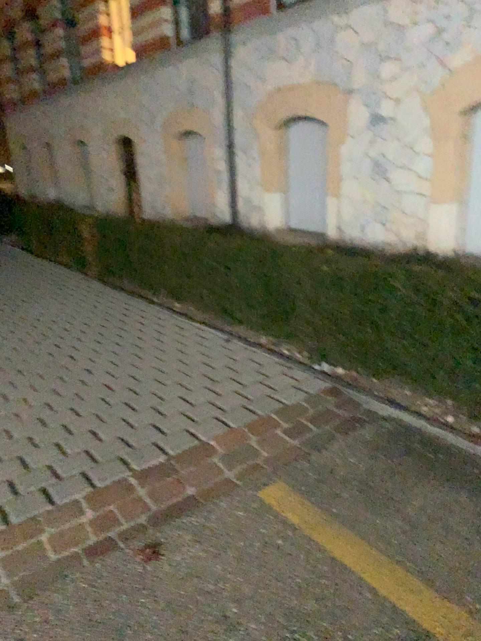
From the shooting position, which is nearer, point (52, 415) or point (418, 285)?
point (418, 285)

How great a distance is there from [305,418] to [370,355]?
585mm

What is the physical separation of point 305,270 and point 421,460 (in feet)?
4.98

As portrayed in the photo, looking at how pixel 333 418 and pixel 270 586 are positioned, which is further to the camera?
pixel 333 418

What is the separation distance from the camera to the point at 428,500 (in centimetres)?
232

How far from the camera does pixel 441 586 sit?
1864 millimetres

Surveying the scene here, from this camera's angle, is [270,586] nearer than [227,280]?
Yes

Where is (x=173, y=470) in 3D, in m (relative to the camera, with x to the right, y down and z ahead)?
(-0.33, 0.79, 2.64)

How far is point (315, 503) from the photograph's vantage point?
238 cm

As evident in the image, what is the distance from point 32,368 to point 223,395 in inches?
62.1

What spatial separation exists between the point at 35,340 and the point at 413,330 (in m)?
3.13

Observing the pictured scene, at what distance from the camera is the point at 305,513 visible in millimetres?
2279

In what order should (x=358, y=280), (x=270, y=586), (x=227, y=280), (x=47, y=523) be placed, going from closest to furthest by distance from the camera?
(x=270, y=586) → (x=47, y=523) → (x=358, y=280) → (x=227, y=280)

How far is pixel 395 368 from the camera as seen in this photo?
10.2 feet

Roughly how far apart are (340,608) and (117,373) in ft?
8.02

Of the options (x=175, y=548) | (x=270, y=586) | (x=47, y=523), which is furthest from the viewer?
(x=47, y=523)

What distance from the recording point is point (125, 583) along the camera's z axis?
78.1 inches

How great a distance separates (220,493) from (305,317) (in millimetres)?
1562

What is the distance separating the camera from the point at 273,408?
3.20 meters

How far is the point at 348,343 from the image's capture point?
3398 millimetres

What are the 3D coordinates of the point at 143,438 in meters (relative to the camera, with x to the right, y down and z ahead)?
(-0.54, 0.69, 2.94)

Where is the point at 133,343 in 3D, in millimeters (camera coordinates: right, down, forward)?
(-873, 242, 4336)

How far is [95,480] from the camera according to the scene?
8.54 feet
